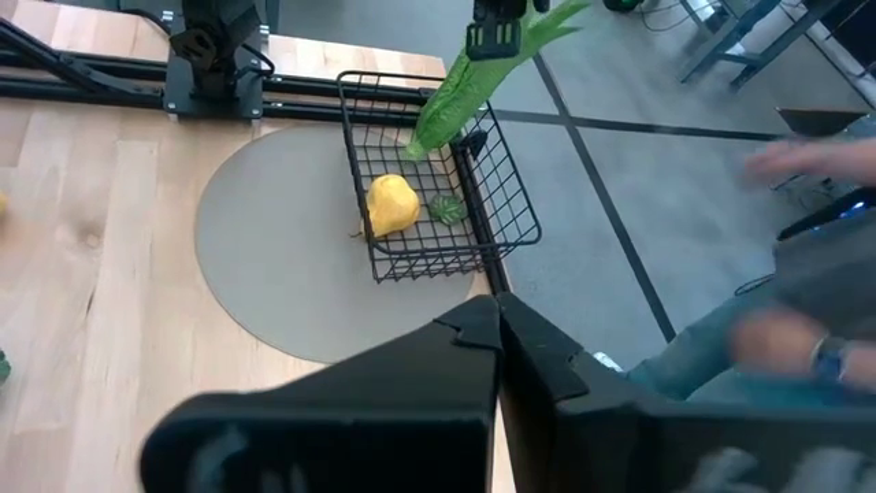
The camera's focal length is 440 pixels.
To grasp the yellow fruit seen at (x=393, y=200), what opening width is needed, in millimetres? 68 millimetres
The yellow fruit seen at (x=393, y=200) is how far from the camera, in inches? 23.0 inches
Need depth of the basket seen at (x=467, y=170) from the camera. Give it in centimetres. 73.1 centimetres
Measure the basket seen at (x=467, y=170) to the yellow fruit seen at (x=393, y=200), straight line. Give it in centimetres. 19.5 centimetres
